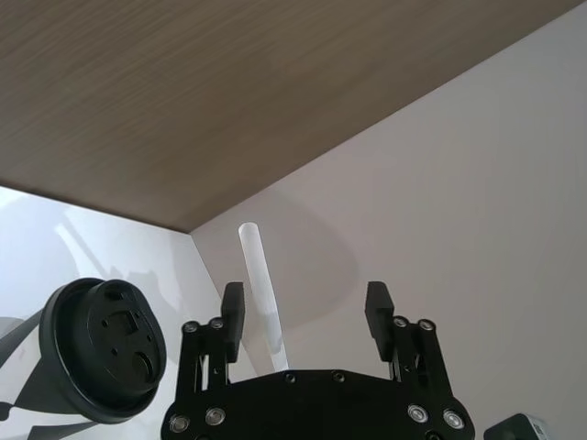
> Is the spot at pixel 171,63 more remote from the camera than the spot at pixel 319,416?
Yes.
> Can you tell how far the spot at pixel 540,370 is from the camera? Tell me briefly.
Estimated at 23.1 inches.
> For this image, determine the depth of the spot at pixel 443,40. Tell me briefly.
About 20.4 inches from the camera.
